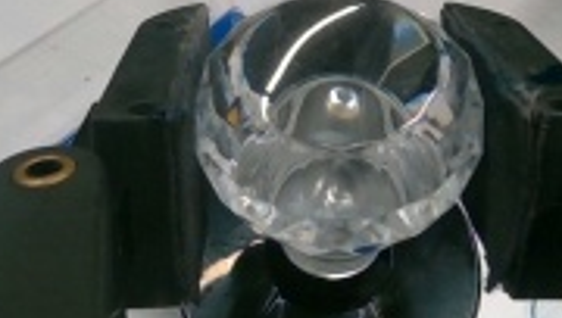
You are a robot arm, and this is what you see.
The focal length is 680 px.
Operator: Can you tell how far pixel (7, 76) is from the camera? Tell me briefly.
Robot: Relative to the camera, pixel (7, 76) sits at a depth of 25.7 cm.
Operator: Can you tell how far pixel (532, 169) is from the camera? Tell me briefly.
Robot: Relative to the camera, pixel (532, 169) sits at a depth of 8.2 cm.
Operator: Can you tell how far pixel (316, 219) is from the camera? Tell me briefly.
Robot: Relative to the camera, pixel (316, 219) sits at a depth of 8.5 cm.
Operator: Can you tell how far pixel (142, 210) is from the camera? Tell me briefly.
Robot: Relative to the camera, pixel (142, 210) sits at a depth of 8.4 cm.
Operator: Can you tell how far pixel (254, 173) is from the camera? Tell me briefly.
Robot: Relative to the camera, pixel (254, 173) sits at a depth of 8.7 cm.
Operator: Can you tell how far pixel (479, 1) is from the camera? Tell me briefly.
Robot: Relative to the camera, pixel (479, 1) sits at a depth of 36.9 cm.
